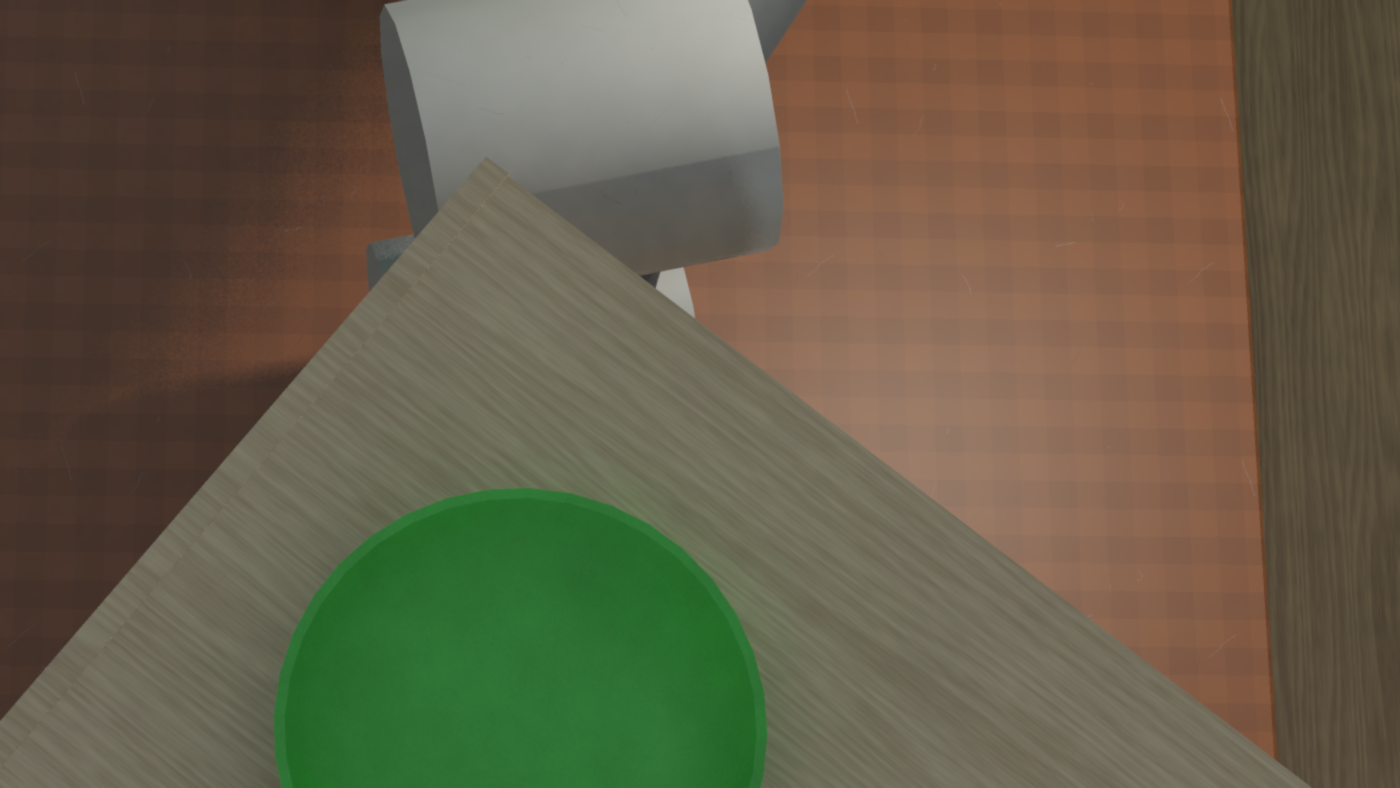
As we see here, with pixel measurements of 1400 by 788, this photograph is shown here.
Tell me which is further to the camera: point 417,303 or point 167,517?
point 167,517

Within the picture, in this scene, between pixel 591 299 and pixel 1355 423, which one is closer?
pixel 591 299

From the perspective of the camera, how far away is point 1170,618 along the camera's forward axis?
164.5 cm

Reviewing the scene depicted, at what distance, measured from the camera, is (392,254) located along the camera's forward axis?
1.493 meters

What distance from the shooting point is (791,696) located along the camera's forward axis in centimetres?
108.9

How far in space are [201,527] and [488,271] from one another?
0.113 m

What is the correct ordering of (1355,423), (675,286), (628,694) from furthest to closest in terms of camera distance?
(1355,423) > (675,286) > (628,694)

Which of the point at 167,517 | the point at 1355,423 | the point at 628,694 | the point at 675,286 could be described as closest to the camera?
the point at 628,694

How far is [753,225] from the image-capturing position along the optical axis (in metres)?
1.275

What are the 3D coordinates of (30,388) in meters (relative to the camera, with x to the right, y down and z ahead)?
(-0.283, -0.002, 1.625)

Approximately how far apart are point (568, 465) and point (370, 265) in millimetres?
440

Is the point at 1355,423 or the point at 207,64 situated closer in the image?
the point at 207,64

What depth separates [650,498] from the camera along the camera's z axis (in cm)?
110.2

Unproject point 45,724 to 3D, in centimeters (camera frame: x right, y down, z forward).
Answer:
(-18.2, 9.2, 106.5)

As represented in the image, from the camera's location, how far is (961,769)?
3.567ft

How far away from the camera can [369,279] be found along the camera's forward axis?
1.544 metres

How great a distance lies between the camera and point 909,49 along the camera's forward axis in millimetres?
1711

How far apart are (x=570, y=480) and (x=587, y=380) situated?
3.1 centimetres

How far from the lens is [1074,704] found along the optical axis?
1096 mm

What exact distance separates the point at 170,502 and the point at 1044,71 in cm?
43.3

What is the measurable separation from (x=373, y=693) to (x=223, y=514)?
2.69 inches

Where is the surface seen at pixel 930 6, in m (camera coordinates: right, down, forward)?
(0.103, -0.174, 1.719)

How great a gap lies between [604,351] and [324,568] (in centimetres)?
10.4
